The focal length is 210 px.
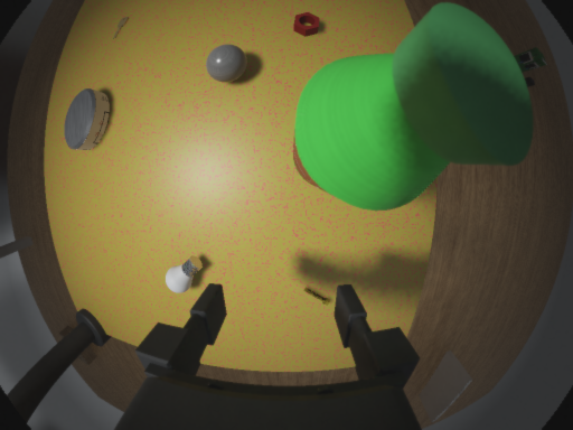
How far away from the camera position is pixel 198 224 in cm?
20.7

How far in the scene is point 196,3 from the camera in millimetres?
151

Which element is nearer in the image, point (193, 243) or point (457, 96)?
point (457, 96)

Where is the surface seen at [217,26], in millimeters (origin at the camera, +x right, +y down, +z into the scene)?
(-80, -220, 161)

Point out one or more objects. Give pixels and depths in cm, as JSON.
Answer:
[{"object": "ball", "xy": [226, 63], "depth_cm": 14.1}, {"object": "nut", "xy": [308, 20], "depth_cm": 15.5}, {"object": "can", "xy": [86, 120], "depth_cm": 15.0}, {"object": "bolt", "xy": [318, 297], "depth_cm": 21.4}, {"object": "bottle", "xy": [437, 101], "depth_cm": 2.1}, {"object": "bulb", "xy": [182, 274], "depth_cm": 19.3}]

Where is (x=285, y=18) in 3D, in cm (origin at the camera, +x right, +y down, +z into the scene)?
(-0.1, -22.1, 15.9)

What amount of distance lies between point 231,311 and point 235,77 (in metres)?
0.26

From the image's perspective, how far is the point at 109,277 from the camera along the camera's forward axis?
22.9cm

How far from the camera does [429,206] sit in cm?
19.7

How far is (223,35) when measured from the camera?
0.539ft

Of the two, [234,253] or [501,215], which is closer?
[234,253]

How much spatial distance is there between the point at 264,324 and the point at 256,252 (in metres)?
0.10

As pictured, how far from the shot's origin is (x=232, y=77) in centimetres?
15.8

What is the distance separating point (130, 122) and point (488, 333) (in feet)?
9.65

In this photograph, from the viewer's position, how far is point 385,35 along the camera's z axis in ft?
0.52

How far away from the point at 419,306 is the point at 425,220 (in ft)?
4.29

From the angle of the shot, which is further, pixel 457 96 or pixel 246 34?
pixel 246 34

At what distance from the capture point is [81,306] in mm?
252
